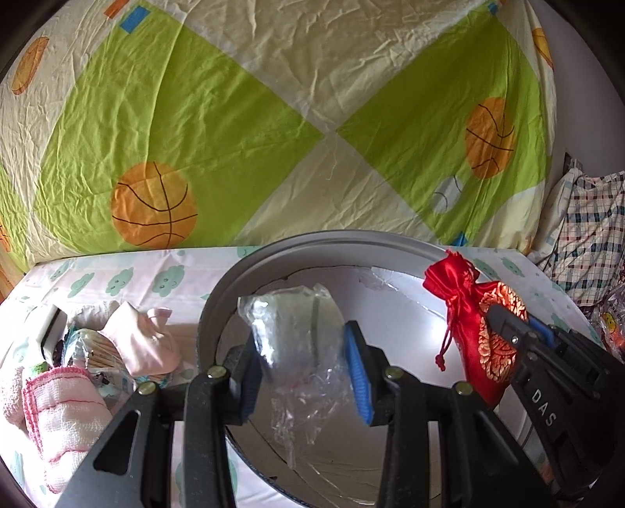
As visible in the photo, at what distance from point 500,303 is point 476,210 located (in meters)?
0.32

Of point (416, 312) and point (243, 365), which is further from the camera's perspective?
point (416, 312)

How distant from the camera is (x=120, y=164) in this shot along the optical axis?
227mm

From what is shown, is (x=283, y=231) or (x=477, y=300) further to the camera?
(x=283, y=231)

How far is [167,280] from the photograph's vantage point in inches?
11.29

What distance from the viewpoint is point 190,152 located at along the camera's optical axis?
24.5 centimetres

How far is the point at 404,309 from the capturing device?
0.24 metres

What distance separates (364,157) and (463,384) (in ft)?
1.00

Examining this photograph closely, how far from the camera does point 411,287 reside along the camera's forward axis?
0.876 ft

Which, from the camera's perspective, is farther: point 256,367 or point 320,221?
point 320,221

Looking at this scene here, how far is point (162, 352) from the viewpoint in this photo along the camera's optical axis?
0.15m

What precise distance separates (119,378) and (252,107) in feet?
1.00

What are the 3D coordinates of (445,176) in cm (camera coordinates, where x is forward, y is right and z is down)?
(31.7, 22.5, -14.6)

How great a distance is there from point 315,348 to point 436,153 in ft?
1.15

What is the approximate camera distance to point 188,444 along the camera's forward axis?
1.72 inches

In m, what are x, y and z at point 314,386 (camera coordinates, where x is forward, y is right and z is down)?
(0.104, 0.004, 0.057)

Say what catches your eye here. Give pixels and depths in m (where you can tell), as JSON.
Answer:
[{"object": "round metal tin", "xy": [297, 244], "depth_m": 0.252}, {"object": "wrapped packet", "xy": [88, 344]}, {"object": "clear plastic bag", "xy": [293, 332]}, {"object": "pale pink cloth", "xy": [145, 340], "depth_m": 0.147}, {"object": "sports-print sheet", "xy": [274, 117], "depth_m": 0.239}, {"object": "pink-edged towel", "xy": [63, 406]}]

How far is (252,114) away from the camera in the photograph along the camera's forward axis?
0.760ft
